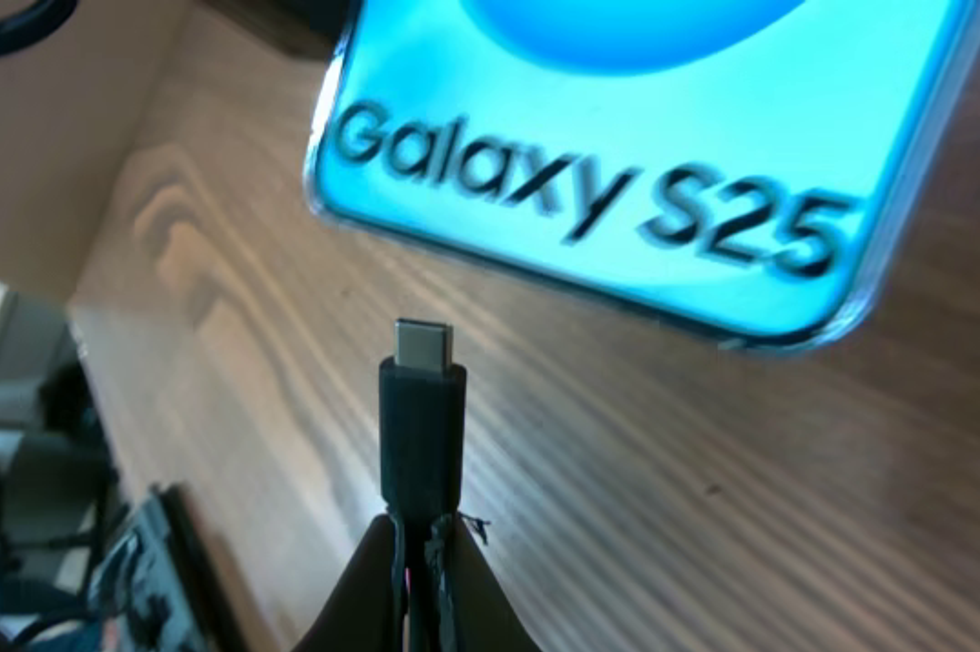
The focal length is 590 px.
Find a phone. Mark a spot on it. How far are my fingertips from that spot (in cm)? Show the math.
Where the fingertips would meet: at (419, 543), depth: about 9.5 cm
Phone: at (663, 152), depth: about 6.5 cm
Ahead = object depth - fingertip depth = 6.5 - 9.5 = -3.0 cm
Right of the fingertips: about 2.7 cm
Down from the fingertips: about -5.4 cm
Total distance = sqrt(ahead^2 + right^2 + down^2) = sqrt((-3.0)^2 + 2.7^2 + (-5.4)^2) = 6.7 cm
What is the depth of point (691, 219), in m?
0.063
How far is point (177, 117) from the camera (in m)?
0.554
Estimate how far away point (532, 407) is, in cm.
21.9
